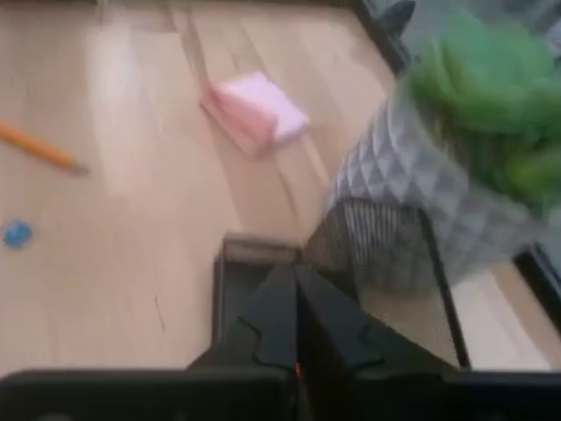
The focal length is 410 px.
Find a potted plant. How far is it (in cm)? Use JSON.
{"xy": [494, 124], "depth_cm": 21.0}
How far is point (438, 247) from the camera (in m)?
0.251
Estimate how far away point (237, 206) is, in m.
0.322
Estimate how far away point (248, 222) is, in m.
0.318
